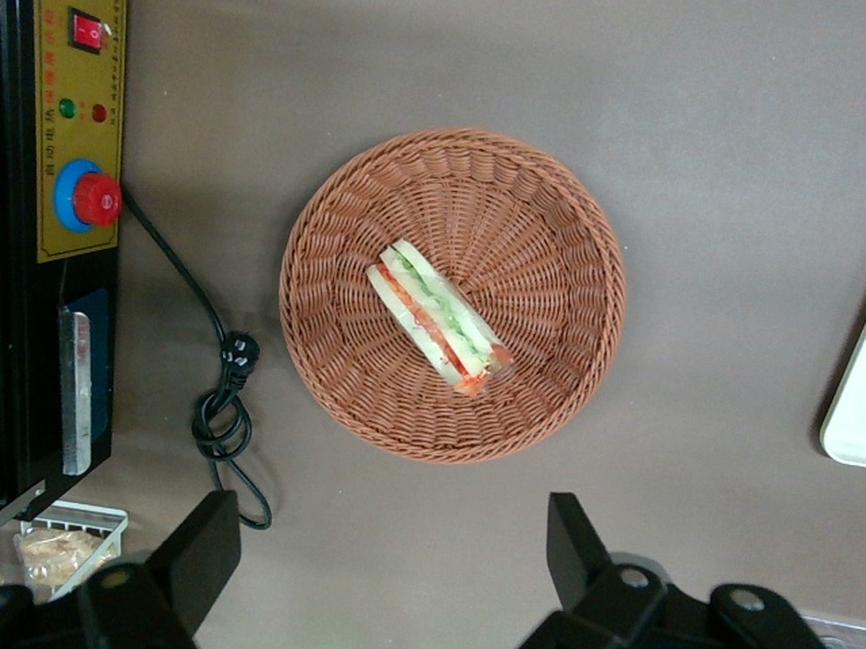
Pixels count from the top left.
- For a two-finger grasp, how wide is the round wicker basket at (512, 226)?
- 28.9 cm
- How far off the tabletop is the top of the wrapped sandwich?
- 13.2 cm
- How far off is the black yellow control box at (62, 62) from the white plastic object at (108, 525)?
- 46.4 cm
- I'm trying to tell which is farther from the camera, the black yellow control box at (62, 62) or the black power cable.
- The black power cable
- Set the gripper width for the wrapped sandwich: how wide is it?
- 5.0 cm
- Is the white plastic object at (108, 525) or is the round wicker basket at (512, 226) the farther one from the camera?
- The white plastic object
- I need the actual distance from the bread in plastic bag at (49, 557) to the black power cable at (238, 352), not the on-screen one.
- 33.6 cm
